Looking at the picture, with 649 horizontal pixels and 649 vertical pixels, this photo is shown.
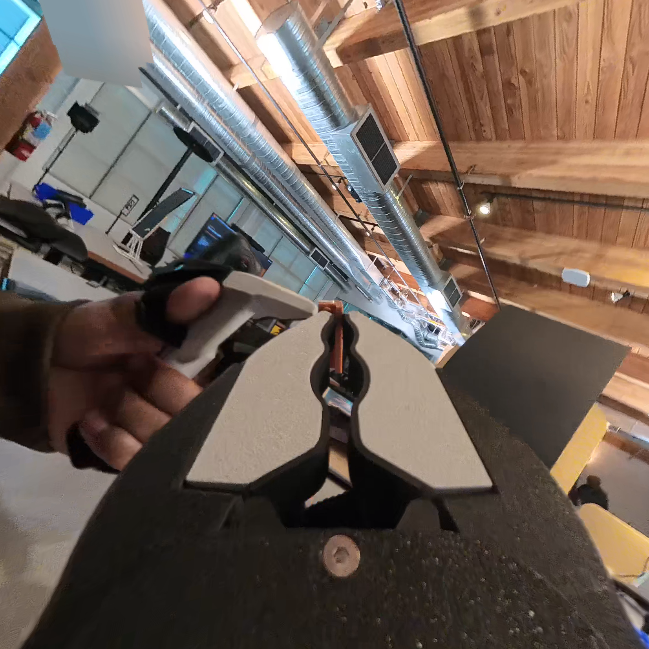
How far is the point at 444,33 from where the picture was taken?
6.748ft

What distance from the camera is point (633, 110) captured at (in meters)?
2.065

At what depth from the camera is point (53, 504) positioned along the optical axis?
0.199 m

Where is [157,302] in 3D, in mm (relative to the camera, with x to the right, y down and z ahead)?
(-91, -11, 180)

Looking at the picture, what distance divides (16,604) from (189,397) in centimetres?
11.1

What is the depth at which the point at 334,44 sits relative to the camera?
9.059ft

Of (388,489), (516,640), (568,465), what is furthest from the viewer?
(568,465)

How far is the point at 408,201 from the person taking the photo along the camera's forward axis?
14.912 ft

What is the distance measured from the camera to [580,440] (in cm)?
55.9

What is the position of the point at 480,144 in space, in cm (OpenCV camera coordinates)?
(149.5, -169.7, 300.6)

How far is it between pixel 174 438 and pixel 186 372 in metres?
0.129

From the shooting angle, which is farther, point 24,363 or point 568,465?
point 568,465

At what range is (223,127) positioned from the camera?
497.5 centimetres

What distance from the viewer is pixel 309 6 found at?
2878 mm

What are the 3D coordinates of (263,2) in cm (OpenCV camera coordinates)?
(-47.7, -257.7, 268.8)

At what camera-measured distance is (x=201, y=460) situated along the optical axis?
6.8 centimetres

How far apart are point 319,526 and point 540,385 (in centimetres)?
62.7

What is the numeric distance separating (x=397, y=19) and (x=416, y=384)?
311.6cm

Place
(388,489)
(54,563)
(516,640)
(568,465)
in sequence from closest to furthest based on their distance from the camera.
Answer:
(516,640)
(388,489)
(54,563)
(568,465)

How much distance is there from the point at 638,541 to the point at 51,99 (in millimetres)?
8142

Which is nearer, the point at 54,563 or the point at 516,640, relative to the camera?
the point at 516,640

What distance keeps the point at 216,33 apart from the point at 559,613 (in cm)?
566.4
